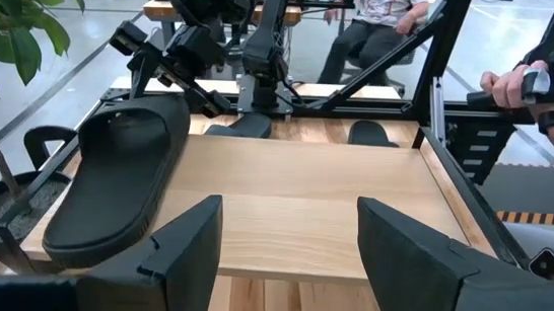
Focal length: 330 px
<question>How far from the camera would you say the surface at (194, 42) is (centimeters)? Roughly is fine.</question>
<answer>About 42 centimeters from the camera.</answer>
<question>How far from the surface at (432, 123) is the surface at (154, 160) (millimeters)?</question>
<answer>Close to 621 millimeters.</answer>
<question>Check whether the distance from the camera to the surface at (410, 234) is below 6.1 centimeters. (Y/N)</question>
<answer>N.</answer>
